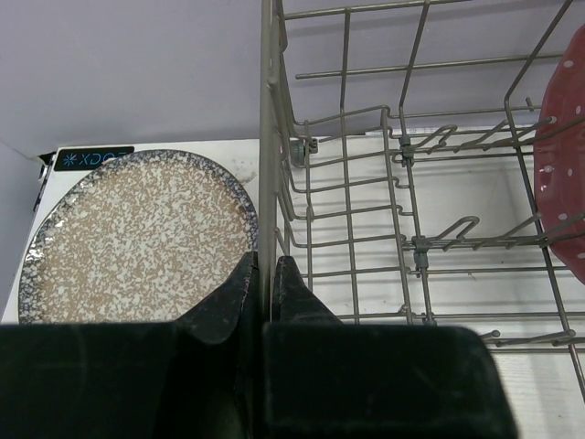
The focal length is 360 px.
Would the point at (345, 130) be more than 24cm from the camera in this shot?
yes
Would the point at (44, 95) be more than 50cm from the camera in this shot?
no
Would the point at (398, 298) be more than 20cm from the camera in this shot?
yes
Would the point at (315, 28) be more than 43cm from the camera in this shot?
no
Would the point at (191, 198) be more than 60cm from the camera in this shot?
no
Would the point at (67, 315) be more than 20cm from the camera in this shot?
yes
81cm: is the point at (479, 281) farther than that from the camera?
no
How long would a straight line from the point at (398, 298) to the point at (479, 281) be? In centimetres, please.
7.9cm
